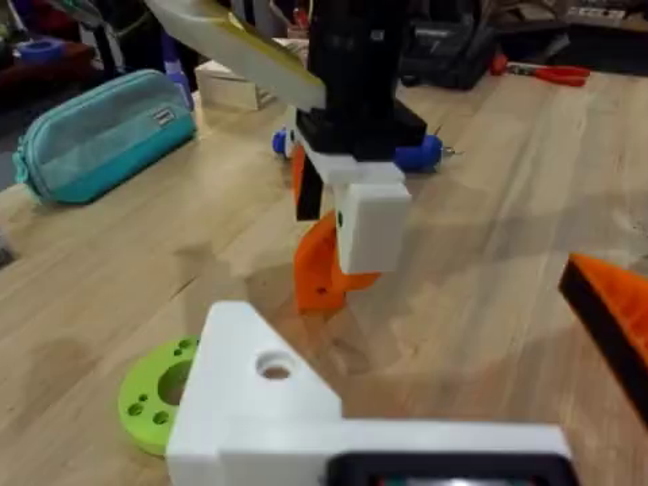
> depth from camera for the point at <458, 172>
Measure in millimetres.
Looks like 588 millimetres.
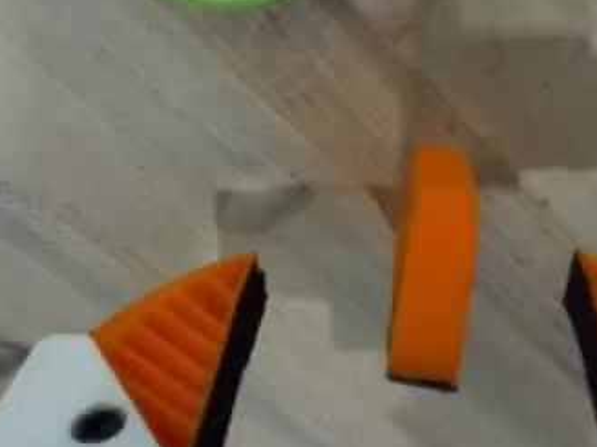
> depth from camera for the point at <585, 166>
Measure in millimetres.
Looks like 234 millimetres.
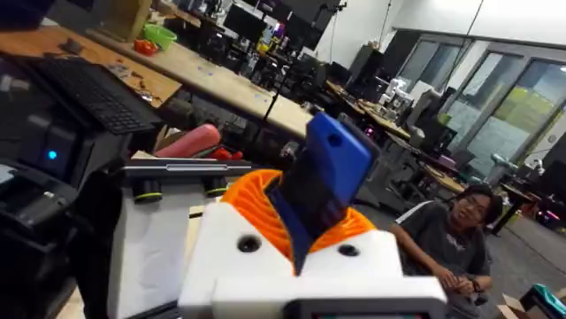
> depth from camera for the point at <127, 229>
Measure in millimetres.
Looks like 231 millimetres.
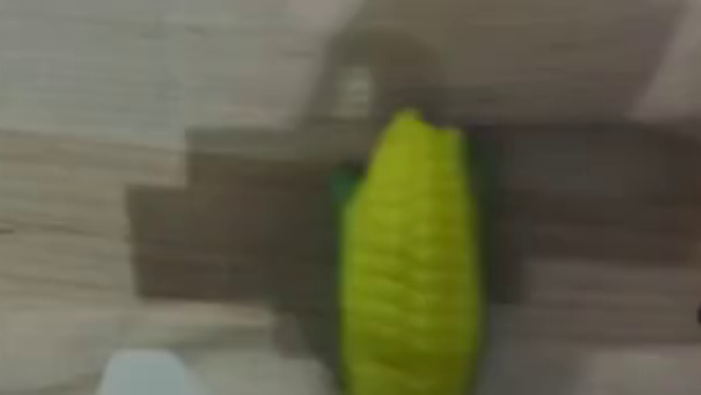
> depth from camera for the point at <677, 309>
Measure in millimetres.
Looks like 227 millimetres.
